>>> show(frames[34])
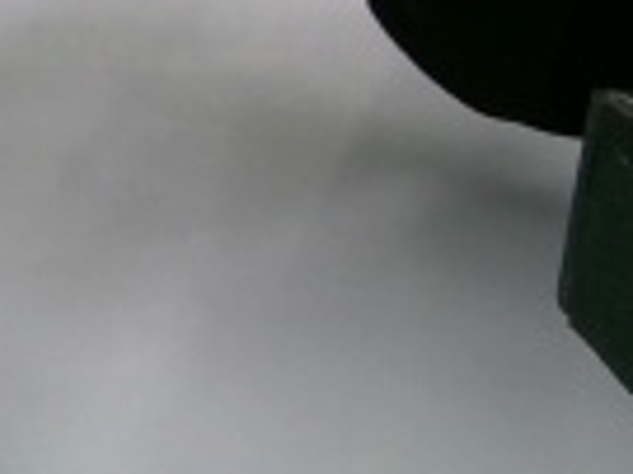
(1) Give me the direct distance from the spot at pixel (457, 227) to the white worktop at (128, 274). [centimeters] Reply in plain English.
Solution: From the spot at pixel (457, 227) to the white worktop at (128, 274) it is 10.3 cm.
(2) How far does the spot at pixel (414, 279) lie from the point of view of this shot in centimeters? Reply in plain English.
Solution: The camera depth at the spot at pixel (414, 279) is 29.8 cm.
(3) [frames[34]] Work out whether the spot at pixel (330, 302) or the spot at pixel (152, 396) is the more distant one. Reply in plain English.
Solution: Comparing how far the spot at pixel (330, 302) and the spot at pixel (152, 396) are from the camera, the farther is the spot at pixel (330, 302).
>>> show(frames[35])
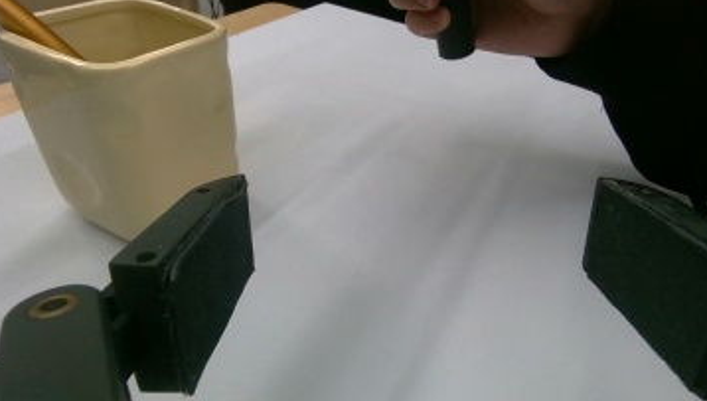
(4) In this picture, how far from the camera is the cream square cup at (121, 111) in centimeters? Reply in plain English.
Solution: The z-distance from the camera to the cream square cup at (121, 111) is 19.6 cm.
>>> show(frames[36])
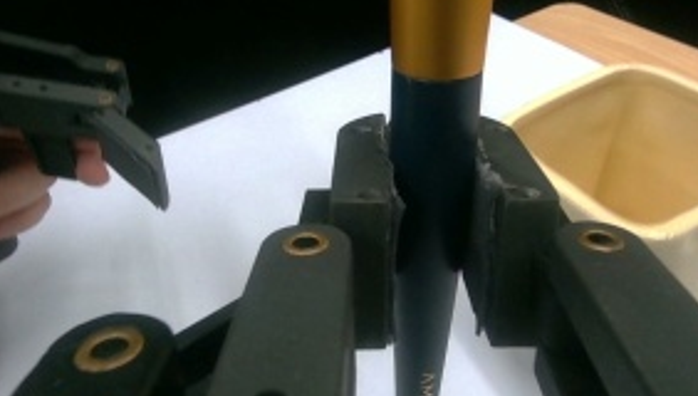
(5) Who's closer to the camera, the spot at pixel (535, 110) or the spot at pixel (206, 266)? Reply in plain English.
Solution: Between the spot at pixel (206, 266) and the spot at pixel (535, 110), the nearer to the camera turns out to be the spot at pixel (535, 110).
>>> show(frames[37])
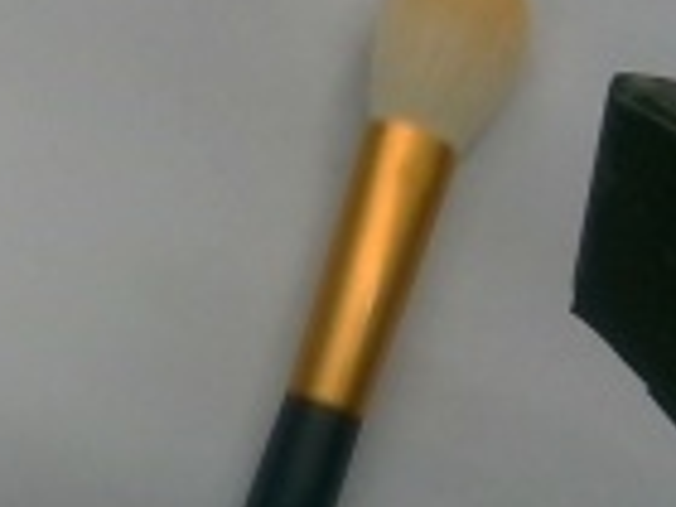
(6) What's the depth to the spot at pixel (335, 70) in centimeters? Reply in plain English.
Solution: The distance between the lens and the spot at pixel (335, 70) is 18.0 cm.
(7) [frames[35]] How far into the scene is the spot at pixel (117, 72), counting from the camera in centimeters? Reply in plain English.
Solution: Looking through the camera, the spot at pixel (117, 72) is about 18.6 cm away.
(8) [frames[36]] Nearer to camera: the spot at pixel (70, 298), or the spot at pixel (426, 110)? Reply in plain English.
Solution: Comparing how far the spot at pixel (70, 298) and the spot at pixel (426, 110) are from the camera, the nearer is the spot at pixel (426, 110).
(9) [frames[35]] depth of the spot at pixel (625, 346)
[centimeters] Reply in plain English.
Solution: The spot at pixel (625, 346) appears at a camera distance of 22.6 cm.
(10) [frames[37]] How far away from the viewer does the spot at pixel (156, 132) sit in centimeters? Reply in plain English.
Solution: Looking through the camera, the spot at pixel (156, 132) is about 17.7 cm away.
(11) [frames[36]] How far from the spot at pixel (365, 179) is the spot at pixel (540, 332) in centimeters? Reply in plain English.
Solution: Taking depth into account, the spot at pixel (540, 332) and the spot at pixel (365, 179) are 3.5 cm apart.
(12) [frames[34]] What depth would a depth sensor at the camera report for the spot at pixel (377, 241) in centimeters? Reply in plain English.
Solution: Relative to the camera, the spot at pixel (377, 241) sits at a depth of 30.6 cm.
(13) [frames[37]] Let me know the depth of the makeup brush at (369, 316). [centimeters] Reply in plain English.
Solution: The camera depth at the makeup brush at (369, 316) is 16.4 cm.
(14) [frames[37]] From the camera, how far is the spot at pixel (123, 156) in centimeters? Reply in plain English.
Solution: As far as I can tell, the spot at pixel (123, 156) is 17.6 cm from the camera.
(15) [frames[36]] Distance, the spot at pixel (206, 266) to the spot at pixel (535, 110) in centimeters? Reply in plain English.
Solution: The vector from the spot at pixel (206, 266) to the spot at pixel (535, 110) has a length of 22.5 cm.
